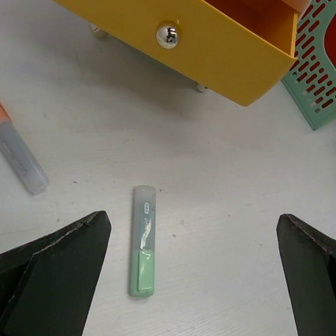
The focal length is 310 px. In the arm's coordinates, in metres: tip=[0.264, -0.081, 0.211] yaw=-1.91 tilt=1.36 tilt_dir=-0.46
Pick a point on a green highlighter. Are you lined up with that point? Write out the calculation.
Green highlighter: pixel (143, 241)
Going straight down, the gripper lands at: (108, 276)
Offset right in the image ≈ 0.029 m
Offset up in the image ≈ 0.036 m
Image right, in the arm's axes = (cos(yaw), sin(yaw)) = (cos(-1.91), sin(-1.91)) = (-0.333, -0.943)
Image up, in the arm's axes = (-sin(yaw), cos(yaw)) = (0.943, -0.333)
Move = offset right * image right + offset up * image up = 0.029 * (-0.333, -0.943) + 0.036 * (0.943, -0.333) = (0.024, -0.039) m
Target = tip + move = (0.264, -0.081) + (0.024, -0.039) = (0.288, -0.120) m
Length of the move = sqrt(0.024^2 + (-0.039)^2) = 0.046 m
Lined up (within 0.02 m)? 0.046 >= 0.02, so no
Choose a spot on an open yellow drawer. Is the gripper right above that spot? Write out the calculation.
Open yellow drawer: pixel (193, 31)
Going straight down, the gripper lands at: (108, 276)
Offset right in the image ≈ 0.018 m
Offset up in the image ≈ 0.188 m
Image right, in the arm's axes = (cos(yaw), sin(yaw)) = (cos(-1.91), sin(-1.91)) = (-0.333, -0.943)
Image up, in the arm's axes = (-sin(yaw), cos(yaw)) = (0.943, -0.333)
Move = offset right * image right + offset up * image up = 0.018 * (-0.333, -0.943) + 0.188 * (0.943, -0.333) = (0.171, -0.080) m
Target = tip + move = (0.264, -0.081) + (0.171, -0.080) = (0.435, -0.161) m
Length of the move = sqrt(0.171^2 + (-0.080)^2) = 0.189 m
Lined up (within 0.02 m)? 0.189 >= 0.02, so no
